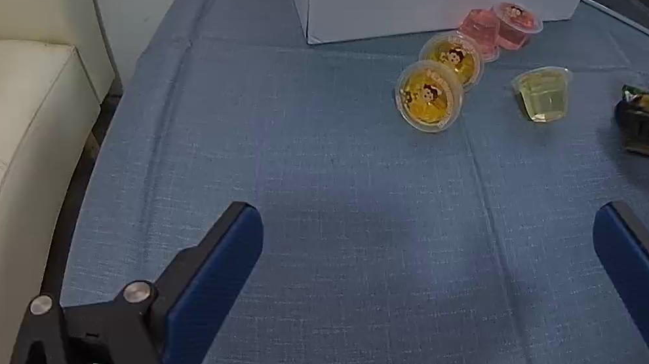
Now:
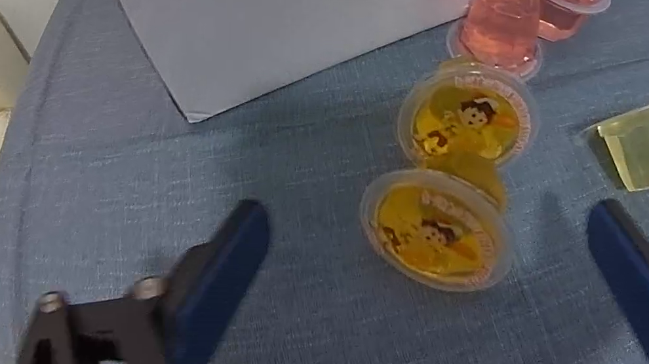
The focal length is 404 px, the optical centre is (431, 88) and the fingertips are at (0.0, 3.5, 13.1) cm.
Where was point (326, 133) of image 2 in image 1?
[381, 62]
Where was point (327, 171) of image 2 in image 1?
[380, 77]
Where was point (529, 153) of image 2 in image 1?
[479, 86]
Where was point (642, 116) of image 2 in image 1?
[542, 75]
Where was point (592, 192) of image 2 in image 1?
[511, 116]
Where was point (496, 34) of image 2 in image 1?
[473, 36]
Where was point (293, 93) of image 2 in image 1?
[367, 43]
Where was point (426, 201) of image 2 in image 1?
[428, 75]
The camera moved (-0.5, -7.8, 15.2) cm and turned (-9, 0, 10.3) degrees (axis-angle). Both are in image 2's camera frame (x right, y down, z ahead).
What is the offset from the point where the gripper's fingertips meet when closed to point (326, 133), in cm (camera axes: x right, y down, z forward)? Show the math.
Match in image 1: (381, 62)
Lens distortion: small
With the camera's turn undone = (381, 62) rotated by (9, 0, -10.3) degrees = (370, 7)
Disparity in y = 7 - 133 = -126 px
Pixels from centre = 7 - 88 = -81 px
Depth = (focal length · move down - pixels from centre · move ahead) / disparity = (404 · (-7.8) - (-81) · 15.2) / (-126) = (-3151.2 - (-1231.2)) / (-126) = -1920 / (-126) = 15.2 cm
Right of the camera = (x - centre x) · depth / focal length = (326 - 431) · 15.2 / 404 = -4.0 cm
Down from the camera = (y - centre y) · depth / focal length = (133 - 88) · 15.2 / 404 = 1.7 cm
From the fingertips = (right, down, depth) - fingertips = (-4.0, 1.7, 15.2) - (0.0, 3.5, 13.1) = (-4.0, -1.8, 2.1) cm
Is that point where the fingertips would close? no
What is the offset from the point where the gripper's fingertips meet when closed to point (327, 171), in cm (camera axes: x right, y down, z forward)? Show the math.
Match in image 1: (380, 77)
Lens distortion: small
With the camera's turn undone = (380, 77) rotated by (9, 0, -10.3) degrees = (372, 23)
Disparity in y = 23 - 171 = -148 px
Pixels from centre = 23 - 88 = -65 px
Depth = (focal length · move down - pixels from centre · move ahead) / disparity = (404 · (-7.8) - (-65) · 15.2) / (-148) = (-3151.2 - (-988)) / (-148) = -2163.2 / (-148) = 14.6 cm
Right of the camera ≈ -3.9 cm
Down from the camera ≈ 3.1 cm
From the fingertips = (right, down, depth) - fingertips = (-3.9, 3.1, 14.6) - (0.0, 3.5, 13.1) = (-3.9, -0.4, 1.5) cm
Is that point where the fingertips would close? no
